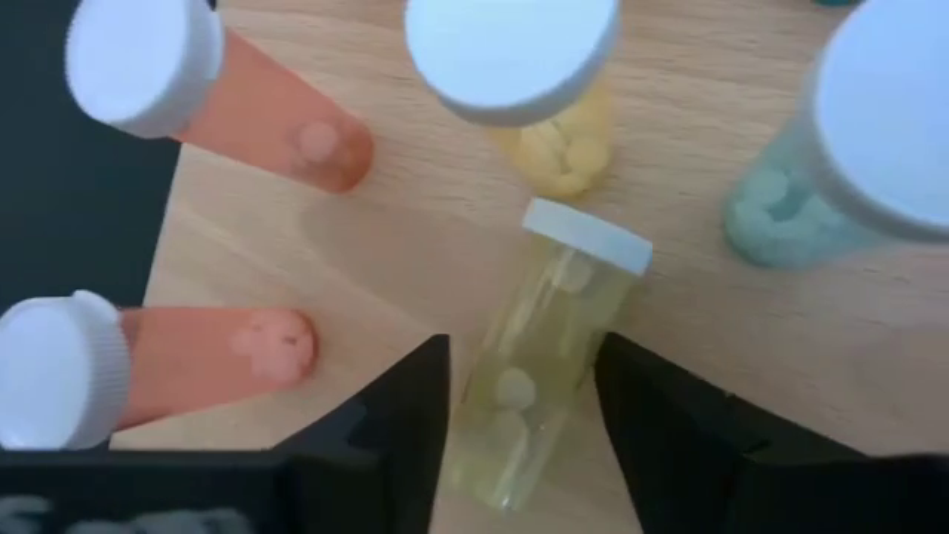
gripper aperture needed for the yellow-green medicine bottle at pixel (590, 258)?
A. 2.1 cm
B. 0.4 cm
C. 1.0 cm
A
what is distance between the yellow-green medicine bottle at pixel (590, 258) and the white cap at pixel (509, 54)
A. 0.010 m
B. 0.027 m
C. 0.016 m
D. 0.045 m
D
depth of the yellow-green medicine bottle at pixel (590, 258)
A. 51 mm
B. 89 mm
B
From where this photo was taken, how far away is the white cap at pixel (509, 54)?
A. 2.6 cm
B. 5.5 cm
B
